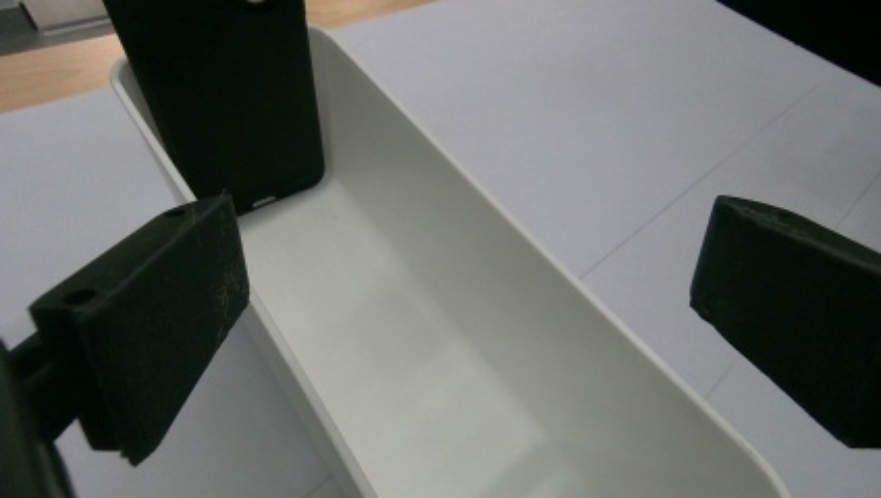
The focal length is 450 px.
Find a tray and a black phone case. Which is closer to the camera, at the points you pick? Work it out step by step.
Tray: pixel (474, 386), depth: about 22.3 cm
Black phone case: pixel (215, 50), depth: about 20.0 cm
Depths: 20.0 < 22.3
Closer to the camera: black phone case
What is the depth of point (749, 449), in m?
0.128
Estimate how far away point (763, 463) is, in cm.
12.6
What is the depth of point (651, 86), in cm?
42.1
